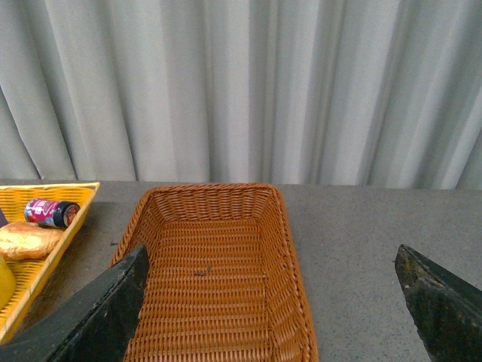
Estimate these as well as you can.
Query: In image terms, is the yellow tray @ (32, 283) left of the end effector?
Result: Yes
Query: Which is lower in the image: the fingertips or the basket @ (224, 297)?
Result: The basket @ (224, 297)
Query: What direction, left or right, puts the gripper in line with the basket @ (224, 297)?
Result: Left
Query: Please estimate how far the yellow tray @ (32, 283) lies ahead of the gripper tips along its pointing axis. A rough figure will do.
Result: 19 centimeters
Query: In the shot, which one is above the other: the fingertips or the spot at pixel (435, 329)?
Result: The fingertips
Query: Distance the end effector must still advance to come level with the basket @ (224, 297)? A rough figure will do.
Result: 20 centimeters
